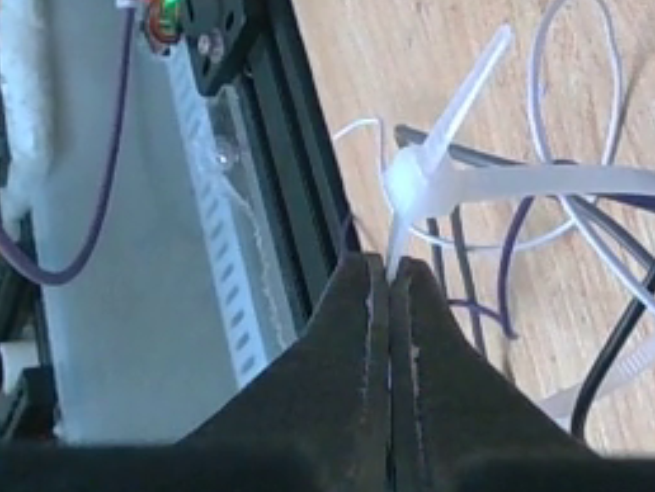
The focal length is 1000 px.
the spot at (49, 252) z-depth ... 81 centimeters
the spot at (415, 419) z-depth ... 9 centimeters
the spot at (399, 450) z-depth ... 8 centimeters
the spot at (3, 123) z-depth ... 83 centimeters
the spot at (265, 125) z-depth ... 43 centimeters
